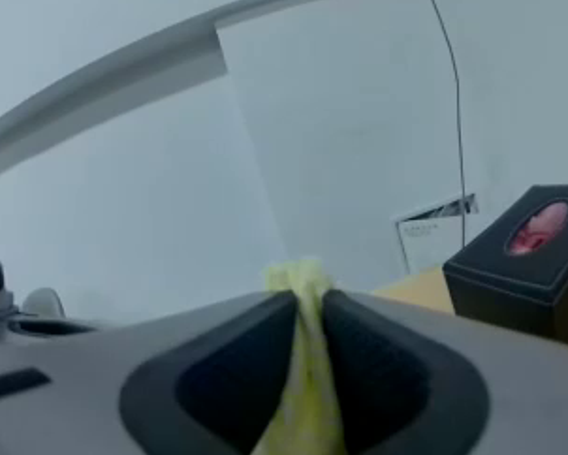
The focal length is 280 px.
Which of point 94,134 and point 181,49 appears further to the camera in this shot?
point 94,134

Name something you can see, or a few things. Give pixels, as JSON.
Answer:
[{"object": "yellow cloth", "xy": [298, 444]}]

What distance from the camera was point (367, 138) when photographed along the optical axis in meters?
0.799

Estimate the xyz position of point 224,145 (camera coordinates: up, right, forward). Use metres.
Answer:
(0.270, -0.204, 0.924)

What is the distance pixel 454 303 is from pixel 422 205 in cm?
63.3

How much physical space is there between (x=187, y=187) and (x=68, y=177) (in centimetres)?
53.6

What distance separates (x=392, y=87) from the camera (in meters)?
0.749

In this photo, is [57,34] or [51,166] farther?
[51,166]

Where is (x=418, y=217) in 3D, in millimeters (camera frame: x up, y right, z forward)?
(19, 422, 846)

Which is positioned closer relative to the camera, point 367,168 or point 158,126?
point 367,168

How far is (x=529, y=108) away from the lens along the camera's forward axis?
0.551 m

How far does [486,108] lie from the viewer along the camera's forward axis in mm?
730

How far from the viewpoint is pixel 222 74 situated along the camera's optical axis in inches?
33.88

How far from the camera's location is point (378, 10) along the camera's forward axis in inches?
26.76

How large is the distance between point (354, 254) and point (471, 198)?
0.435m

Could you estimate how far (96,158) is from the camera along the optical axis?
3.206 feet

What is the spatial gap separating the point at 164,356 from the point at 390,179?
2.819 ft

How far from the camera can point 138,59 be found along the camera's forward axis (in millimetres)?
834
